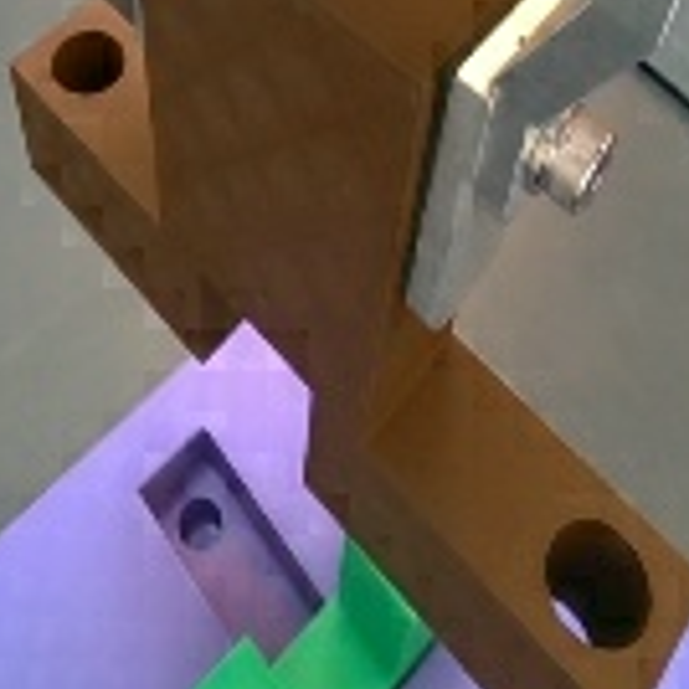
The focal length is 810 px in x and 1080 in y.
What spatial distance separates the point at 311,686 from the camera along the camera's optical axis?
282 mm

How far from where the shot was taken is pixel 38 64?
218 millimetres

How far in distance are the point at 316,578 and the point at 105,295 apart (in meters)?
0.181

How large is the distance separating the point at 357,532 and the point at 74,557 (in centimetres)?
14.9

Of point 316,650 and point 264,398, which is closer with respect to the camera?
point 316,650

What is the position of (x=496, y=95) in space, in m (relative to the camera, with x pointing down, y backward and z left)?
(-0.026, -0.114, -0.021)

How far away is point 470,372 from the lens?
18.9 cm

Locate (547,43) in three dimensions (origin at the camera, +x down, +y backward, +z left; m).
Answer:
(-0.030, -0.108, -0.026)

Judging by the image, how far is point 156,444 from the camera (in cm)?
32.4

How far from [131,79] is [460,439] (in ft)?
0.386

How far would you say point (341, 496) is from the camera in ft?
0.647

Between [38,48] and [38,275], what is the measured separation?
216 mm

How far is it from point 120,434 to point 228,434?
4.4 cm

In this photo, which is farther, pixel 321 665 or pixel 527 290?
pixel 527 290

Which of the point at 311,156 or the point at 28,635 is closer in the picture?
the point at 311,156

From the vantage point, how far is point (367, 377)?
163 millimetres

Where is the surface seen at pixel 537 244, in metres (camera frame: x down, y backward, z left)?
(-0.041, -0.451, -0.103)

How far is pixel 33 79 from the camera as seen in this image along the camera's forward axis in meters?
0.215

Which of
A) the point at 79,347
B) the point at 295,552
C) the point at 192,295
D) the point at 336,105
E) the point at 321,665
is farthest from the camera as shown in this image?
the point at 79,347

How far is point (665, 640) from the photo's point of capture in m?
0.167

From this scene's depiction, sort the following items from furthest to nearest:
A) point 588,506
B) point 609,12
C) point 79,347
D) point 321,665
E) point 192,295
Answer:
point 79,347
point 321,665
point 192,295
point 588,506
point 609,12

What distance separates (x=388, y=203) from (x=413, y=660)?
0.187 metres

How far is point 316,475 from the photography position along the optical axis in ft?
0.666
